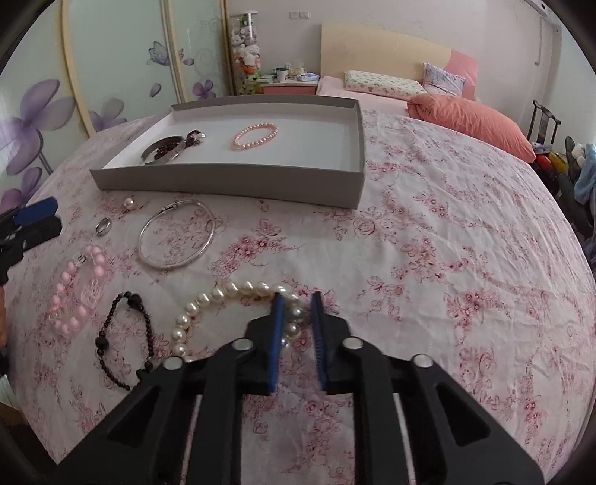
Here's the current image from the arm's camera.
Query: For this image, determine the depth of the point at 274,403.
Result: 96 millimeters.
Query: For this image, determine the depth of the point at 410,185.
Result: 203 millimeters.
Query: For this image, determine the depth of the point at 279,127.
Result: 283 millimeters.
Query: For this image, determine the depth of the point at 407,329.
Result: 118 millimeters.
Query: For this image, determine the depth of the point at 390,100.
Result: 1303 millimeters.
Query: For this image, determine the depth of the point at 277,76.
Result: 1630 millimeters.
